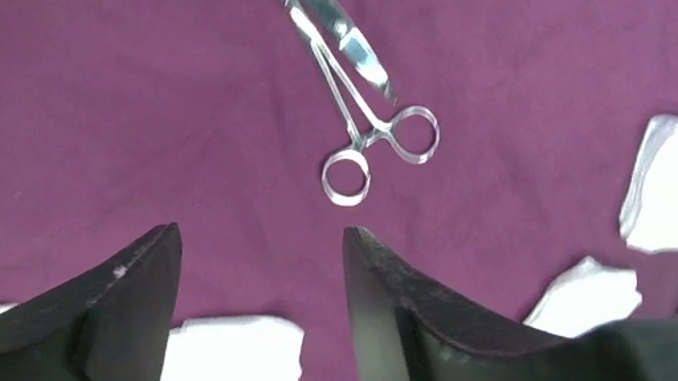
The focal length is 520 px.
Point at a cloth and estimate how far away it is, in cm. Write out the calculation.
Pixel: (661, 211)
Opposite edges: (660, 115), (660, 250)
Apparent size = 250 - 115 = 135 px
True size: about 7.5 cm
Distance from the camera = focal length * true size / apparent size = 520 * 7.5 / 135 = 28.9 cm
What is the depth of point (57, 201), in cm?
24.8
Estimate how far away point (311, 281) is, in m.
0.282
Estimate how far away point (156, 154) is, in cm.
24.7
